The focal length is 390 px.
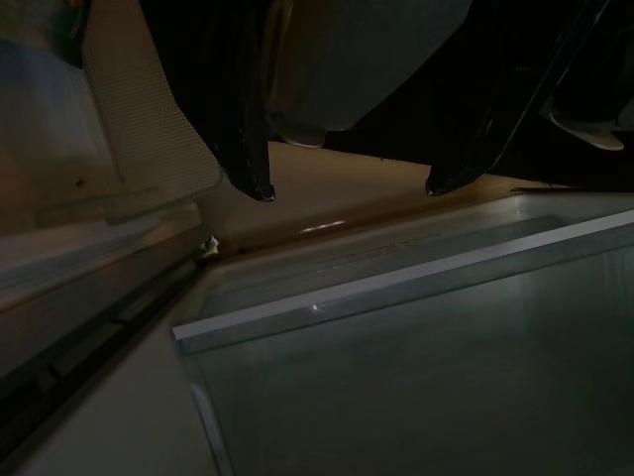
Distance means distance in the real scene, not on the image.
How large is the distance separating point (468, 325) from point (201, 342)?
0.391 meters

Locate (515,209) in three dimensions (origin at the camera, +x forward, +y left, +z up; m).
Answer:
(0.539, -0.274, 0.047)

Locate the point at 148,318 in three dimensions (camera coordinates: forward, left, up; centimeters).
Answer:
(31.9, 13.8, -6.1)

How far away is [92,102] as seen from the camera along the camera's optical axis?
27.0 cm

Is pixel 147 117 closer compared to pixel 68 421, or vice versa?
pixel 68 421

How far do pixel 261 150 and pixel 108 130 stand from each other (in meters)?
0.236

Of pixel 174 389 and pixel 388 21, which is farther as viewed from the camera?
pixel 174 389

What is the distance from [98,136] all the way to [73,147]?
0.062ft

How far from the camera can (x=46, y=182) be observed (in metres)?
0.238

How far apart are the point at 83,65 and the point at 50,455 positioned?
0.237 meters

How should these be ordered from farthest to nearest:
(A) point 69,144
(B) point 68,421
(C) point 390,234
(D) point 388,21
(C) point 390,234 → (A) point 69,144 → (B) point 68,421 → (D) point 388,21

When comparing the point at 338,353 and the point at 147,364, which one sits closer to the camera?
the point at 147,364

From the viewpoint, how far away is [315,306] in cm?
33.5

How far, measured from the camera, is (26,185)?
22.1 cm

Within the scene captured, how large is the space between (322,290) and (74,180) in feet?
0.650

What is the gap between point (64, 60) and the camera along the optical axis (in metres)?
0.248

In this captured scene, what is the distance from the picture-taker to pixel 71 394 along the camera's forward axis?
7.72 inches

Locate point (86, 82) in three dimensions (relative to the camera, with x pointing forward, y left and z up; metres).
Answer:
(0.267, 0.158, 0.110)

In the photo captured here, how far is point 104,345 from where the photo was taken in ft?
0.803

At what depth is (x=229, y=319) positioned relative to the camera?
327 millimetres

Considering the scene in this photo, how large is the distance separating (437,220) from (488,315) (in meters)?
0.162

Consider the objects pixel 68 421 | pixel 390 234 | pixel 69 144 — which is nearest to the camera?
pixel 68 421

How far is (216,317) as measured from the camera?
1.063 ft
